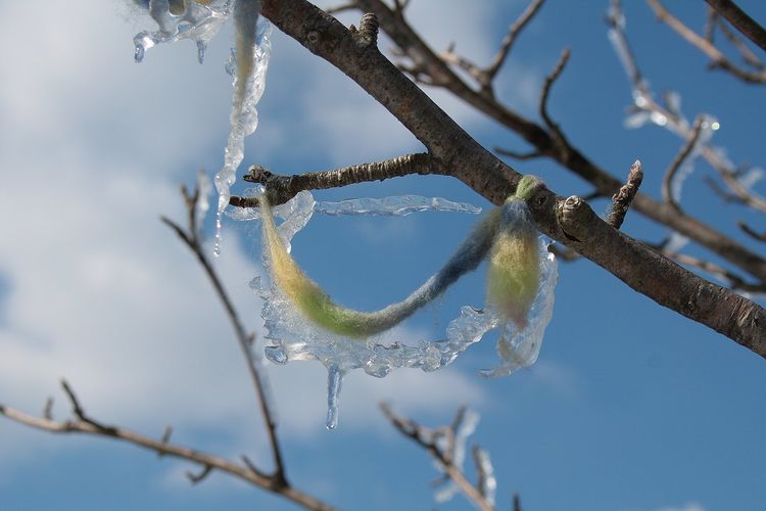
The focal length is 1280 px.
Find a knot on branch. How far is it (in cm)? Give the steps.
Pixel: (573, 216)
Opposite edges: (569, 238), (575, 195)
Apparent span = √((575 - 569)² + (238 - 195)²) = 43 px
Physical span ≈ 1.6 cm
Depth = focal length · physical span / apparent span = 1280 · 1.6 / 43 = 47.6 cm
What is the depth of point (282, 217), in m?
0.52
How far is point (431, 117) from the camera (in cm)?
47.3
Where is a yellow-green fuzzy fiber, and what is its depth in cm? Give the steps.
Pixel: (514, 275)
Opposite edges: (515, 232), (519, 329)
Apparent span = √((519 - 515)² + (329 - 232)²) = 97 px
Physical span ≈ 3.7 cm
Depth = focal length · physical span / apparent span = 1280 · 3.7 / 97 = 48.8 cm
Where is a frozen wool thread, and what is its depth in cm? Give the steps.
Pixel: (483, 241)
Opposite edges: (285, 294), (536, 253)
Apparent span = √((536 - 285)² + (294 - 253)²) = 254 px
Physical span ≈ 9.7 cm
Depth = focal length · physical span / apparent span = 1280 · 9.7 / 254 = 48.9 cm
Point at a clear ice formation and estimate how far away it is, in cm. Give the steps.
Pixel: (373, 351)
Opposite edges: (250, 286), (541, 332)
Apparent span = √((541 - 250)² + (332 - 286)²) = 295 px
Physical span ≈ 11.4 cm
Depth = focal length · physical span / apparent span = 1280 · 11.4 / 295 = 49.5 cm
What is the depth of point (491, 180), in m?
0.48
